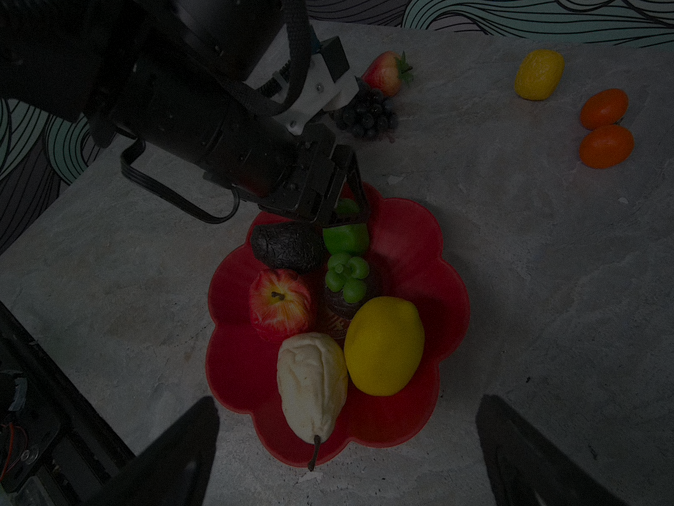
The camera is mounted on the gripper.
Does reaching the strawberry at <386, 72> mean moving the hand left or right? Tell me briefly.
Right!
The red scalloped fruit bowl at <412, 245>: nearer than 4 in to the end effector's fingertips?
No
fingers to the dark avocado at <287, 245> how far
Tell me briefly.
Around 8.4 in to the dark avocado at <287, 245>.
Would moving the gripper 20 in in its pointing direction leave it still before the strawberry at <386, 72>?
No
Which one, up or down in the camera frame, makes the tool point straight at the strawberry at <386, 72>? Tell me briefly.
Up, in the image.
